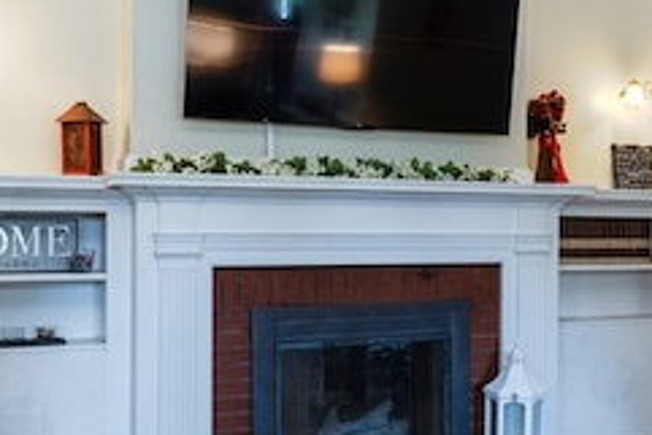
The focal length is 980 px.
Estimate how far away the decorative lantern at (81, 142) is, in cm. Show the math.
Edge pixels: (81, 101), (81, 175)
Actual size ~ 28.9 cm
Size in pixels = 175 - 101 = 74 px
Depth = focal length * actual size / size in pixels = 980 * 28.9 / 74 = 382.7 cm
